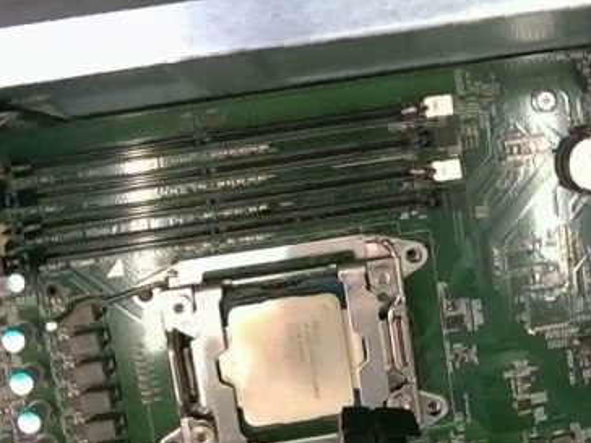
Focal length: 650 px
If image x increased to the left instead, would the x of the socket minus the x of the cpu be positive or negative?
positive
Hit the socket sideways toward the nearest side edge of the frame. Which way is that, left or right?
left
